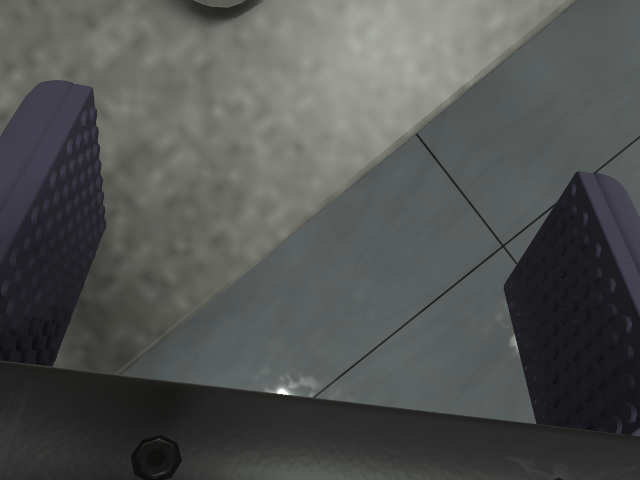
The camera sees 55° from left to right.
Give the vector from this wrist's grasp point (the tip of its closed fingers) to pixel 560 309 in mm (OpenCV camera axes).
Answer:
(46, 22, -9)

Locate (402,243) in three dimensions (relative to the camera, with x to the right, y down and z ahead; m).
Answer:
(0.151, 0.006, 1.112)

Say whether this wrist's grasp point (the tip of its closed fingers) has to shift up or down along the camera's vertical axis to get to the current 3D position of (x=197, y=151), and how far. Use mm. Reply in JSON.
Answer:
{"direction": "up", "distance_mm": 22}

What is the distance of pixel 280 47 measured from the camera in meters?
0.207

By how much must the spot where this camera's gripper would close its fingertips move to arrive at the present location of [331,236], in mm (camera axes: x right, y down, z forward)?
(19, 2, 971)

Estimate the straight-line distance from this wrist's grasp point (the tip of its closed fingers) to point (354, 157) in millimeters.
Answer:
87

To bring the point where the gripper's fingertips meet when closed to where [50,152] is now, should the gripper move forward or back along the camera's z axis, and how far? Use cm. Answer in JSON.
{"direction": "back", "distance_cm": 3.4}

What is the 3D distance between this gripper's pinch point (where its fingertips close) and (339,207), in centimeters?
96.5

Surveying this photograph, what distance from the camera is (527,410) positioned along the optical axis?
46.46 inches

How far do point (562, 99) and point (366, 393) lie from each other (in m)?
0.646

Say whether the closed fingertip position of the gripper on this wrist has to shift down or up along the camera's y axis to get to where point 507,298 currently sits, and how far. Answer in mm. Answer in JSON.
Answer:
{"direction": "down", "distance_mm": 23}

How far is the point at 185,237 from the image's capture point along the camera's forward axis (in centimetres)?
21.6

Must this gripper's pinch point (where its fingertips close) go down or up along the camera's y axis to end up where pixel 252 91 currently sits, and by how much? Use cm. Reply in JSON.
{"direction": "up", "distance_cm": 4.2}

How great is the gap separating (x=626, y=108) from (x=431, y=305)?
49.8 cm

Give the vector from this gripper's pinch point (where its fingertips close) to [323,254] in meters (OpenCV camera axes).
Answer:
(0.005, 0.035, 0.976)

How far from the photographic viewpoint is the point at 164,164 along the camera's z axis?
21.1cm

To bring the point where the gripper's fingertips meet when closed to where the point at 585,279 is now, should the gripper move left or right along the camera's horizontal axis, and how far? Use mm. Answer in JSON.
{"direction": "right", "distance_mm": 48}

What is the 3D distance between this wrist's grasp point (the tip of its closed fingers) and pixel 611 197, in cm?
5.6

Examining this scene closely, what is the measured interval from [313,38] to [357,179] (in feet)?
0.166

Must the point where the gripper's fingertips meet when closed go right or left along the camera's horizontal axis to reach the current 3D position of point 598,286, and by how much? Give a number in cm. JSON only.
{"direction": "right", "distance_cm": 4.9}
